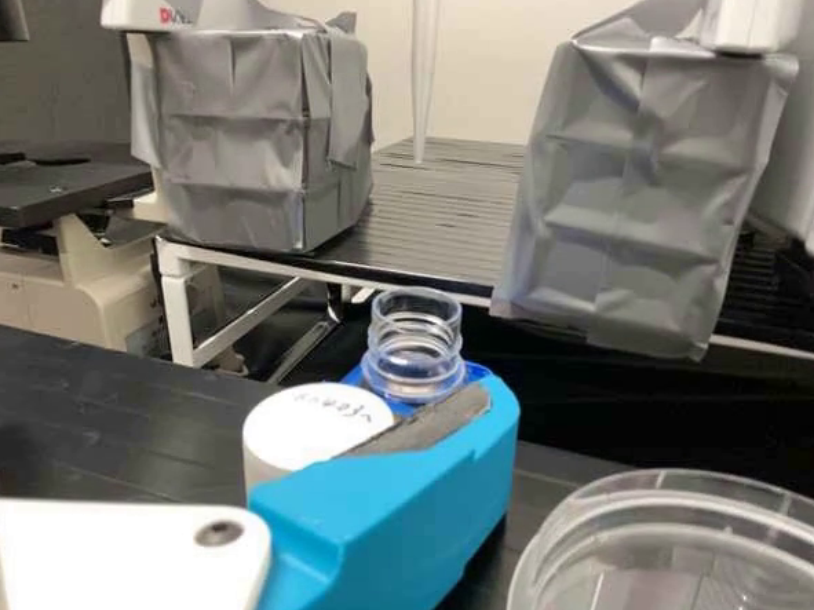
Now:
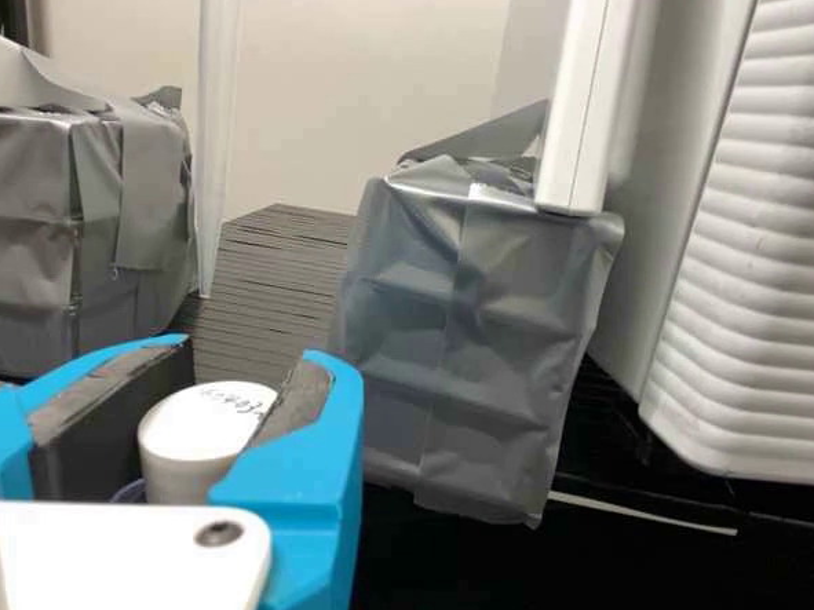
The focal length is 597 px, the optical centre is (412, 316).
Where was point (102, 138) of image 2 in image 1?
[318, 48]
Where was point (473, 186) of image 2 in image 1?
[653, 40]
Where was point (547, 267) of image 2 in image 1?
[723, 108]
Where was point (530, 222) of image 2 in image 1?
[708, 67]
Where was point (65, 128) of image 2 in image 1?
[298, 37]
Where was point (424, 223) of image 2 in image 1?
[609, 78]
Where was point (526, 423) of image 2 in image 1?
[697, 257]
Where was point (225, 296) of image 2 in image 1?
[391, 202]
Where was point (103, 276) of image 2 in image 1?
[322, 166]
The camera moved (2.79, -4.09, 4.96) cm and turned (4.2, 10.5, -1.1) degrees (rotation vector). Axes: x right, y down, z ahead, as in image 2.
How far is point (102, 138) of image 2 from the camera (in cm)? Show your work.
Same point in image 1: (318, 48)
Lens distortion: small
Without the rotation = (318, 48) rotated by (-4.2, -10.5, 1.1) degrees = (211, 85)
Parallax in x = 211 - 102 = 109 px
Pixels from centre = 211 - 412 = -201 px
Depth = (focal length * move right - pixels from centre * move ahead) / parallax = (597 * 2.79 - (-201) * 4.96) / 109 = (1665.63 - (-996.96)) / 109 = 2662.59 / 109 = 24.4 cm
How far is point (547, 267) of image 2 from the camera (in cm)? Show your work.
Same point in image 1: (723, 108)
Lens distortion: small
Without the rotation = (723, 108) rotated by (-4.2, -10.5, 1.1) degrees = (593, 173)
Parallax in y = 173 - 267 = -94 px
Pixels from centre = 173 - 316 = -143 px
Depth = (focal length * move down - pixels from centre * move ahead) / parallax = (597 * (-4.09) - (-143) * 4.96) / (-94) = (-2441.73 - (-709.28)) / (-94) = -1732.45 / (-94) = 18.4 cm
